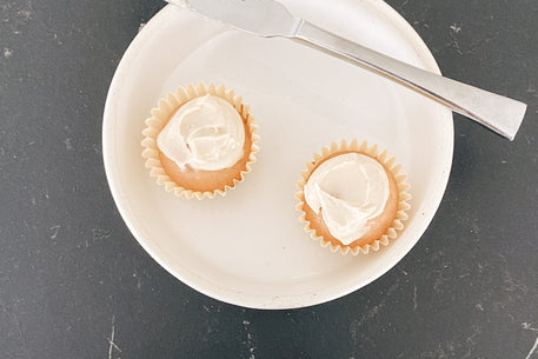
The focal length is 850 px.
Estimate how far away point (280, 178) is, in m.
0.480
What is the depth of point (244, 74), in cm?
48.0
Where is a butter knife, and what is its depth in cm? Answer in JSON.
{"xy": [352, 52], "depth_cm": 44.8}
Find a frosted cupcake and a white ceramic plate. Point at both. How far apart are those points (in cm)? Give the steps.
Frosted cupcake: pixel (199, 140), depth ≈ 44.2 cm
White ceramic plate: pixel (289, 130), depth ≈ 48.0 cm
Offset in the image plane ≈ 4.8 cm
Depth offset = 48.0 - 44.2 = 3.8 cm
Distance = √(offset in the image plane² + depth offset²) = √(4.8² + 3.8²) = 6.1 cm
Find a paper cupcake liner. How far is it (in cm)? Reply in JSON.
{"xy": [164, 118], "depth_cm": 46.8}
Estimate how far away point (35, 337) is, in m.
0.499
